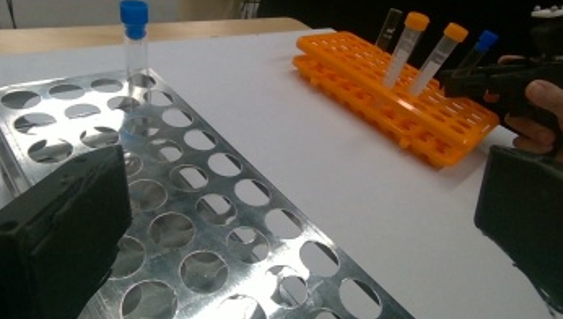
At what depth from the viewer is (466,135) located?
365 millimetres

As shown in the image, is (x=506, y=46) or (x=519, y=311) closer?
(x=519, y=311)

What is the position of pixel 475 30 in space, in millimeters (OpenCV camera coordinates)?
(559, -373, 1030)

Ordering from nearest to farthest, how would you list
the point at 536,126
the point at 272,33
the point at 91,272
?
the point at 91,272 < the point at 536,126 < the point at 272,33

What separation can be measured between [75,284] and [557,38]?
1.510ft

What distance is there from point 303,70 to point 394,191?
205 millimetres

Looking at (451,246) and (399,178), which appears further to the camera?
(399,178)

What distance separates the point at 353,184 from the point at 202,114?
16.2cm

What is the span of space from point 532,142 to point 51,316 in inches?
18.99

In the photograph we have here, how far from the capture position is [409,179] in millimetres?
366

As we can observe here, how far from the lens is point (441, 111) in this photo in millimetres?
402

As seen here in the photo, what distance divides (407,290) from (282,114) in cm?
21.6

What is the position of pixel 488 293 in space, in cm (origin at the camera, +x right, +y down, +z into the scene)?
(15.8, 10.3, 27.9)

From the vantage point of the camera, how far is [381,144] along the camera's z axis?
0.404 m

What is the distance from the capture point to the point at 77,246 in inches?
2.62

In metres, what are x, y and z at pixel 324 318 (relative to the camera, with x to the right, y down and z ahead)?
(0.017, 0.064, 0.145)

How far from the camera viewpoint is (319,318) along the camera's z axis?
0.472 feet

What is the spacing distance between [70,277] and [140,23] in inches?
6.91

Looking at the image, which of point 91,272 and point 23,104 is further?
point 23,104

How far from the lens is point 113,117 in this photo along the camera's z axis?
7.59 inches

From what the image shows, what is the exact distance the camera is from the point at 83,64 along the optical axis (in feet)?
1.169

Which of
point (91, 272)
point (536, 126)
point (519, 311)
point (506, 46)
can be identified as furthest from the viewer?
point (506, 46)

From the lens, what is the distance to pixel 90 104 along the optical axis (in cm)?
19.5
